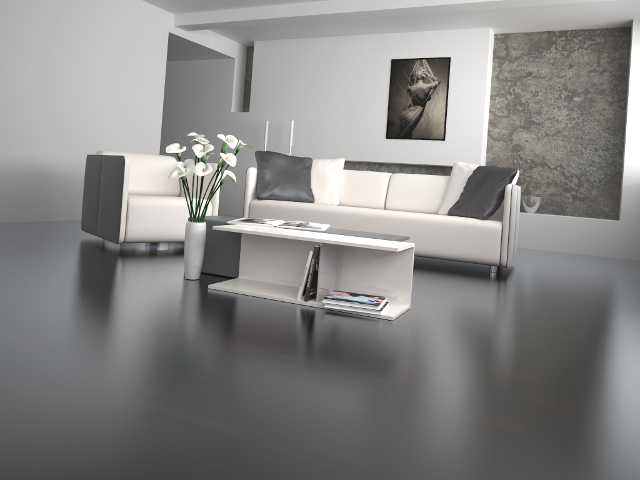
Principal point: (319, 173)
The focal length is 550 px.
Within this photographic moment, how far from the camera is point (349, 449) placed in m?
1.21

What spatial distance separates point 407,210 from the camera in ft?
15.8

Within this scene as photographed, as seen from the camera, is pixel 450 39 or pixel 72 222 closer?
pixel 72 222

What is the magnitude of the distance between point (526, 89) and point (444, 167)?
51.7 inches

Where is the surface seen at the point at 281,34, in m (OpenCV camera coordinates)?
(-0.51, -1.87, 7.35)

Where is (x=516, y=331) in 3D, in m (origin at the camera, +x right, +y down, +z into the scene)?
(0.84, 0.67, 2.35)

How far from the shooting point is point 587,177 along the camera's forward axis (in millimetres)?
6128

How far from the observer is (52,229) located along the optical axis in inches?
188

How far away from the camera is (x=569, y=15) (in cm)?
577

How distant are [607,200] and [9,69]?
6.16 metres

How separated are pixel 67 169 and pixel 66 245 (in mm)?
1920

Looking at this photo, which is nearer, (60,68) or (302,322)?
(302,322)

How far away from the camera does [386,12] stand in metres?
5.67

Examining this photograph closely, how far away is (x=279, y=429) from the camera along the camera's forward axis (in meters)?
1.28

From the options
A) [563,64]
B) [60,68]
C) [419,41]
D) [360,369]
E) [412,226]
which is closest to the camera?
[360,369]

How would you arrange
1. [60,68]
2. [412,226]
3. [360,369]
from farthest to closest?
[60,68] > [412,226] > [360,369]

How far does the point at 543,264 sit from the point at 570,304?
1.81m

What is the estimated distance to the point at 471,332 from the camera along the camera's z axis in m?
2.28

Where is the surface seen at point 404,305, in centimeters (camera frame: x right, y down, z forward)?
(40, 63, 264)

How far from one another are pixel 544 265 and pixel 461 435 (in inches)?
145

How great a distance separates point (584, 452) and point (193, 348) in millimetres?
1169

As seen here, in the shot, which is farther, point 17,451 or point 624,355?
point 624,355

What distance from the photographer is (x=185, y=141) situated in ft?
27.2
